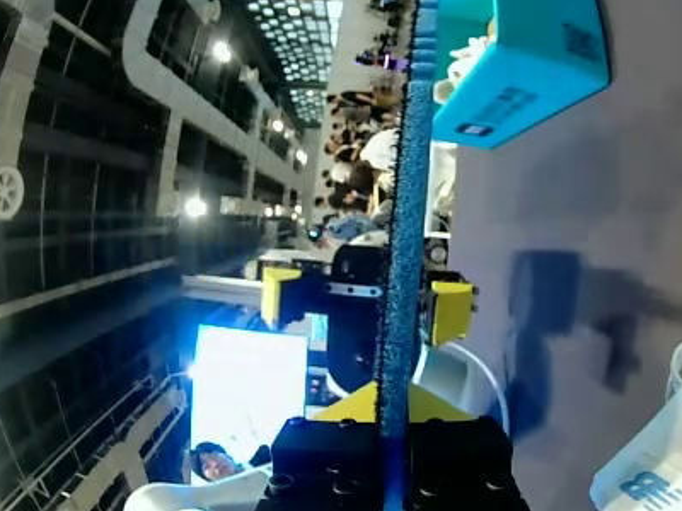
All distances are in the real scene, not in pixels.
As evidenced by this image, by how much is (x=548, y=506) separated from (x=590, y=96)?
1.646 feet

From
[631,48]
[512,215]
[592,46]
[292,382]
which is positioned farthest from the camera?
[292,382]

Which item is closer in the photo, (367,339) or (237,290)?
(367,339)

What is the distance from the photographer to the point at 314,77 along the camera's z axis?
7.475 m

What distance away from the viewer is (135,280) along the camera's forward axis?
529.5 centimetres

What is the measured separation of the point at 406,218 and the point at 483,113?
451 millimetres

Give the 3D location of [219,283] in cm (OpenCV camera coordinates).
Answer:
(-231.8, 52.7, 651.6)

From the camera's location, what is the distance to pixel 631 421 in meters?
0.216

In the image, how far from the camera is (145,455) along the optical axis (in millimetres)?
5210

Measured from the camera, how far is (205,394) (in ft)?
5.937

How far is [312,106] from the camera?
7.577 metres

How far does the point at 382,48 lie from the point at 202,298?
587.4cm

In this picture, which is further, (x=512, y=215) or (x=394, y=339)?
(x=512, y=215)

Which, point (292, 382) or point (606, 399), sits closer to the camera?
point (606, 399)

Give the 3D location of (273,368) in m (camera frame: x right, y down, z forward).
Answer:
(-0.384, 0.622, 1.898)

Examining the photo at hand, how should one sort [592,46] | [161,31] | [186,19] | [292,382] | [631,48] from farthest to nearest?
[186,19], [161,31], [292,382], [592,46], [631,48]

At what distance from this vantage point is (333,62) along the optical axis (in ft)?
21.417

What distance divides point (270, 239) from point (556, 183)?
7.554 m

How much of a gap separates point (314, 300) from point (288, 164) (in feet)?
26.056

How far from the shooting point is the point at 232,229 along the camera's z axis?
296.87 inches

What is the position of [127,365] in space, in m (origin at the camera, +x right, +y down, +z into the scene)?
(-3.678, 1.819, 5.097)

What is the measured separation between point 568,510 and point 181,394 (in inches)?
301.94

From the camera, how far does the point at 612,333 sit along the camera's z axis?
0.268m
